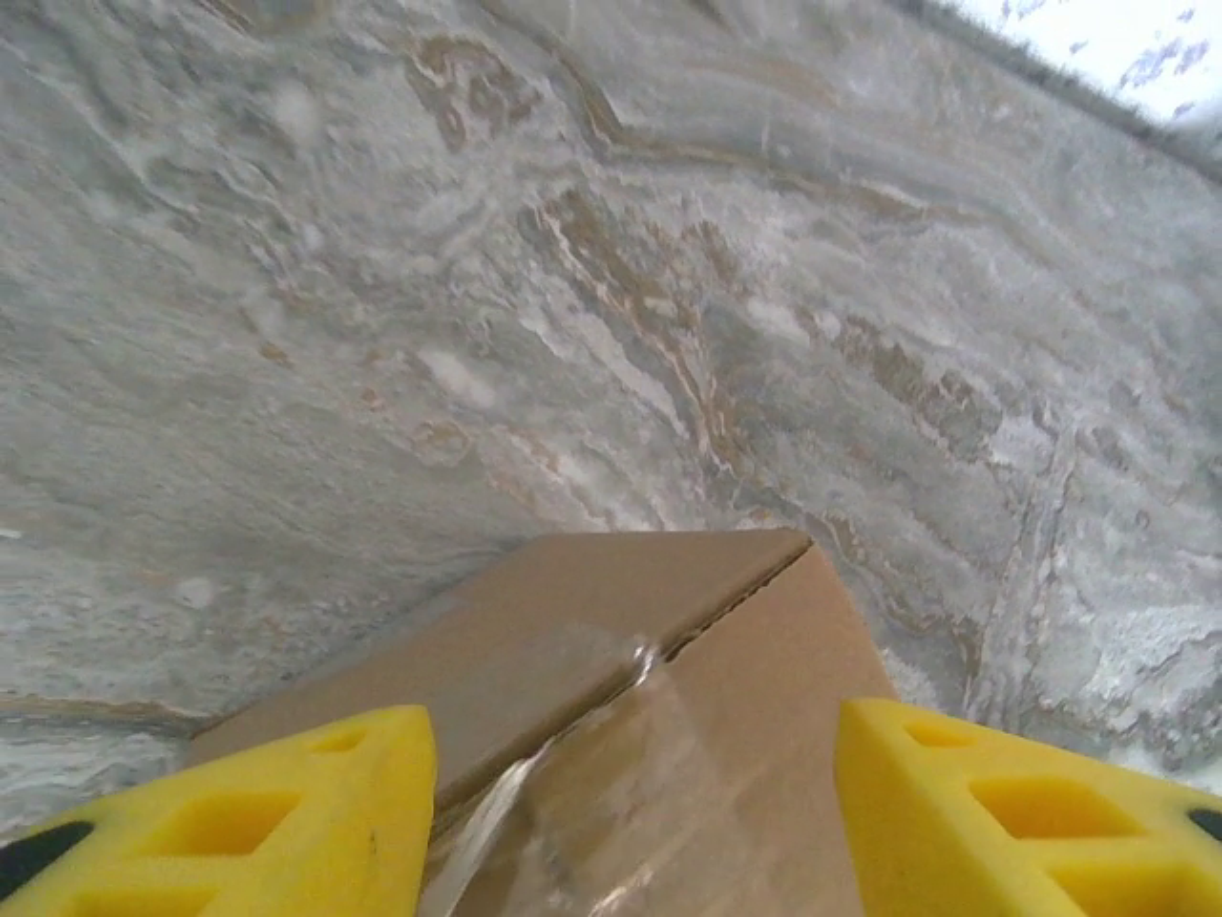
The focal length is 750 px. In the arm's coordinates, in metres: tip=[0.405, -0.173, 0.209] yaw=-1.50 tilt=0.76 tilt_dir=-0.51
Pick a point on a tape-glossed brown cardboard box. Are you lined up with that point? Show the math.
Tape-glossed brown cardboard box: at (680, 797)
Where the gripper would land if it went straight down: (561, 714)
Gap right in the image ~ 0.019 m
Gap up in the image ~ -0.013 m
Image right, in the arm's axes = (cos(yaw), sin(yaw)) = (cos(-1.50), sin(-1.50)) = (0.071, -0.997)
Image up, in the arm's axes = (-sin(yaw), cos(yaw)) = (0.997, 0.071)
Move = gap right * image right + gap up * image up = 0.019 * (0.071, -0.997) + (-0.013) * (0.997, 0.071) = (-0.012, -0.020) m
New position = tip + move = (0.405, -0.173) + (-0.012, -0.020) = (0.393, -0.193) m
Length of the move = sqrt((-0.012)**2 + (-0.020)**2) = 0.023 m
Lined up (within 0.02 m)? 0.023 >= 0.02, so no
